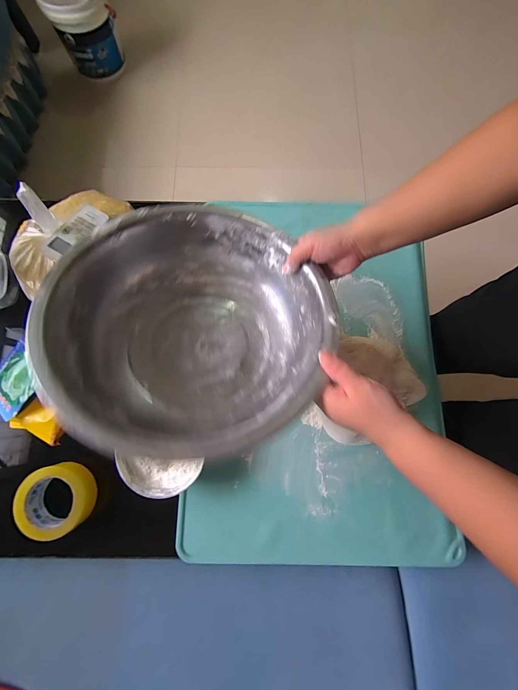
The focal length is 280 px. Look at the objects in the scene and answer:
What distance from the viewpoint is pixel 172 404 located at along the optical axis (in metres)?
0.37

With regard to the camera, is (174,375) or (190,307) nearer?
(174,375)

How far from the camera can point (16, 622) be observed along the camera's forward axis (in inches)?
19.54

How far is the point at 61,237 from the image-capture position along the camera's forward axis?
0.52 m

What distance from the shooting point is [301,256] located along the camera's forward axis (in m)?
0.37

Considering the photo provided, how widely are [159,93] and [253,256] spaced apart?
1.59 metres

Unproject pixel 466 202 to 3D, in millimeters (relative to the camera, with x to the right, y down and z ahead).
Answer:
(226, -155, 310)

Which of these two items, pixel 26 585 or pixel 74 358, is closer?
pixel 74 358

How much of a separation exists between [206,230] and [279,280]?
0.437 ft

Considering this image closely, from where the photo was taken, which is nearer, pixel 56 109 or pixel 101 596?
pixel 101 596

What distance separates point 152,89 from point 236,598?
202.5 cm

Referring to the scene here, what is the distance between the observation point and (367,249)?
1.171 ft

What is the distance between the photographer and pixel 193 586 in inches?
20.75

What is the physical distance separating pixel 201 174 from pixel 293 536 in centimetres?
139.7

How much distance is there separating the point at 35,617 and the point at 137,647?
0.20m

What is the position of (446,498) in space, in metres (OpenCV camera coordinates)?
(0.166, 0.136, 0.248)

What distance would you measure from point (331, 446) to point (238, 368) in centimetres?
24.6

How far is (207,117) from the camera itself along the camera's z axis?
1.59 m

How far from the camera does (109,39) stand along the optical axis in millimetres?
1249

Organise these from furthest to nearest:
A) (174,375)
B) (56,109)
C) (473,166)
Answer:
1. (56,109)
2. (174,375)
3. (473,166)

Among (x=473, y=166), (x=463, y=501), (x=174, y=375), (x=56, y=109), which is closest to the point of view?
(x=463, y=501)

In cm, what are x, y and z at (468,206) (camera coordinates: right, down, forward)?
(23.0, -15.2, 31.3)

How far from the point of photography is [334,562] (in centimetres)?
47.0
